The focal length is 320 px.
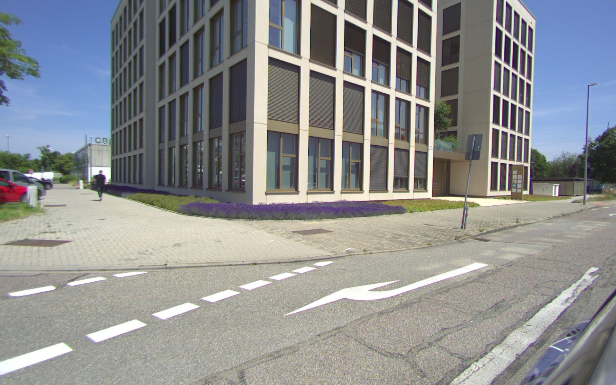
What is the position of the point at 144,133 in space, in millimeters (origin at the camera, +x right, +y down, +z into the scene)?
(-15558, -5162, 31175)

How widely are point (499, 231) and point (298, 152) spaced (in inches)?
389

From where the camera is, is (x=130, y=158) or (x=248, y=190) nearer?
(x=248, y=190)

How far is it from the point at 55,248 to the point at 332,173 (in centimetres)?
1410

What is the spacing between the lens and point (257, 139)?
50.6 feet

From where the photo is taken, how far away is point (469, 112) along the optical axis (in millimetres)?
35266

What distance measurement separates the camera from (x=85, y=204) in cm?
1664

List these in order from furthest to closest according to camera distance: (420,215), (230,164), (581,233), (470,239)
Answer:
(230,164) → (420,215) → (581,233) → (470,239)

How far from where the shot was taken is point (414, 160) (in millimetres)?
24280

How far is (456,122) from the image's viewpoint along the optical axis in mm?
36582

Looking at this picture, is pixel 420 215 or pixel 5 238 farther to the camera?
pixel 420 215

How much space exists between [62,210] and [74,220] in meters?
3.79

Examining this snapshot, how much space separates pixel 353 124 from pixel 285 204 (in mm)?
7573

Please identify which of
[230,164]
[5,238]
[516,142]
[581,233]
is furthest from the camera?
[516,142]

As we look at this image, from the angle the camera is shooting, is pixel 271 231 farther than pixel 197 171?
No

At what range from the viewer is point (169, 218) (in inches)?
465

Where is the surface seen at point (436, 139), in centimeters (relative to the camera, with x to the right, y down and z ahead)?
(1339, -482, 3219)

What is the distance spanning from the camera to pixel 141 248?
7435mm

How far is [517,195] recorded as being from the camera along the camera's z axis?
32.7 m

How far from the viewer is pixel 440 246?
8.82 m

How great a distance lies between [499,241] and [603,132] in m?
97.8

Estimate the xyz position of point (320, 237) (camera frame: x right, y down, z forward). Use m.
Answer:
(0.50, 1.35, 9.14)

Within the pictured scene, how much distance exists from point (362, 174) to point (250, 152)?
827 cm
